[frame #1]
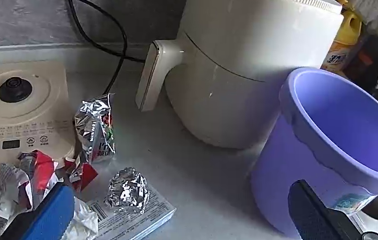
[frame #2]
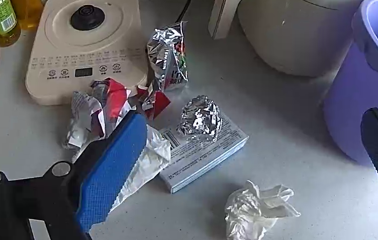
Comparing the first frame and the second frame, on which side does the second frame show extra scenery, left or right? left
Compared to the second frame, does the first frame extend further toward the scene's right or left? right
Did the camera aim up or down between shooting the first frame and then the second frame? down
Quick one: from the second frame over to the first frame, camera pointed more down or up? up
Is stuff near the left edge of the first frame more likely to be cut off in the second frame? no
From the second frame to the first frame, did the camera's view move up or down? up
